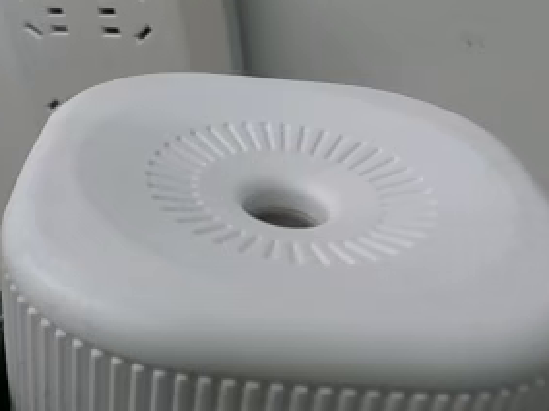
How much distance separates the camera from point (501, 365)?
(A) 3.0 centimeters
(B) 6.3 centimeters
(B)
How far off is point (352, 45) from point (200, 268)?
(A) 3.9 centimeters
(B) 1.8 centimeters
(C) 18.2 centimeters
(D) 8.5 centimeters
(C)
What's the distance from my viewpoint to point (526, 202)?
(A) 8.1 centimeters
(B) 2.8 centimeters
(C) 4.7 centimeters
(A)
What is the distance between the camera and point (121, 57)?
(A) 13.8 centimeters
(B) 73.0 centimeters
(C) 24.0 centimeters
(D) 41.9 centimeters
(C)
Is point (101, 363) or point (348, 28) the nearer one?
(A) point (101, 363)
(B) point (348, 28)
(A)
From the camera, how far is point (352, 45)?
(A) 23.5 centimeters
(B) 38.4 centimeters
(A)
Is distance camera to point (200, 268) smaller than 10 centimeters?
(A) Yes
(B) No
(A)
Point (121, 57) to point (501, 365), how far?
(A) 30.1 centimeters
(B) 69.1 centimeters
(C) 19.9 centimeters
(D) 45.6 centimeters
(C)
